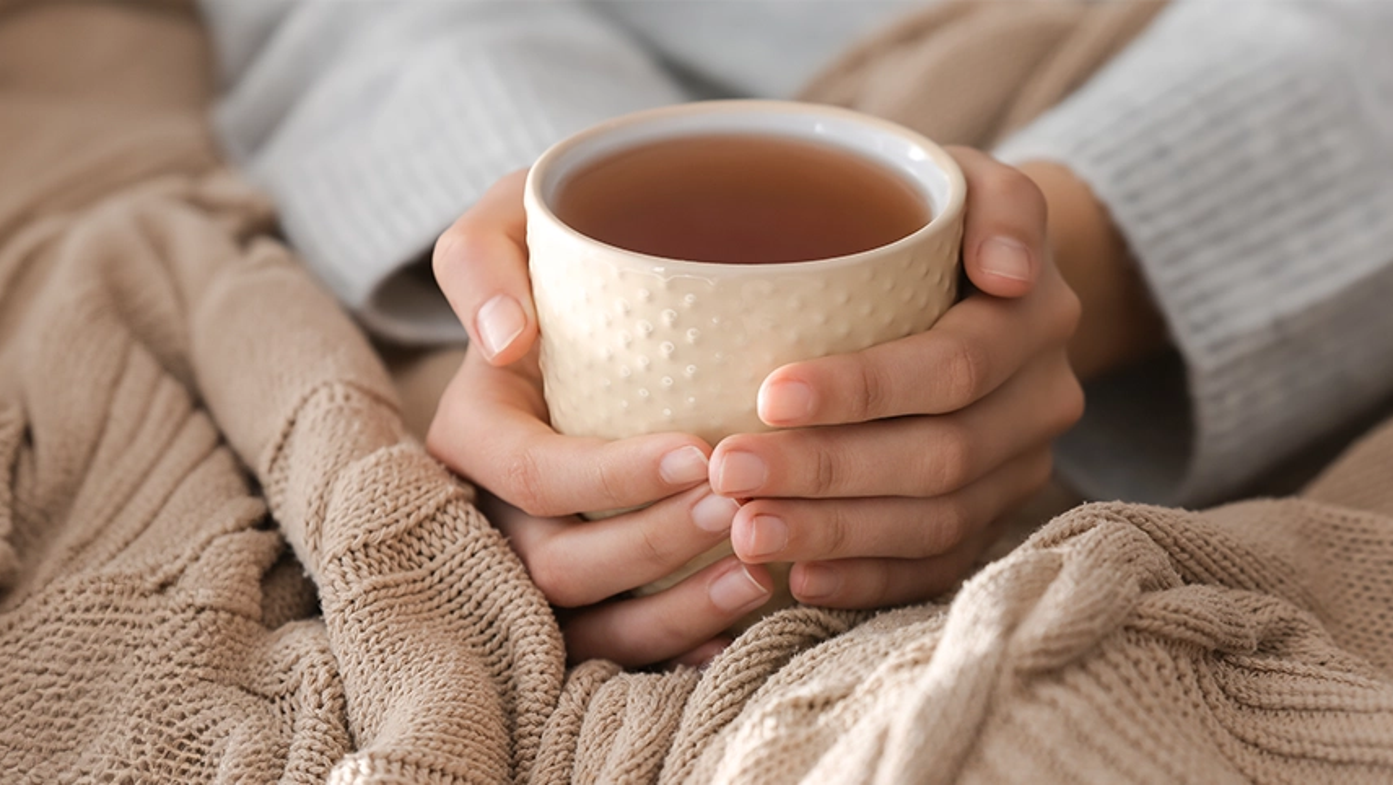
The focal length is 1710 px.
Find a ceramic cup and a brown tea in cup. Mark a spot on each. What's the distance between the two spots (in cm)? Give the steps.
Ceramic cup: at (710, 306), depth: about 32.1 cm
Brown tea in cup: at (739, 202), depth: about 38.5 cm
Offset across the image: about 2.7 cm
Depth offset = 38.5 - 32.1 = 6.4 cm
Total distance = sqrt(offset across the image^2 + depth offset^2) = sqrt(2.7^2 + 6.4^2) = 6.9 cm
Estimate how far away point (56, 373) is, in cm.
43.3
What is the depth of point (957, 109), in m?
0.558
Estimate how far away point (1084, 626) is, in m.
0.298
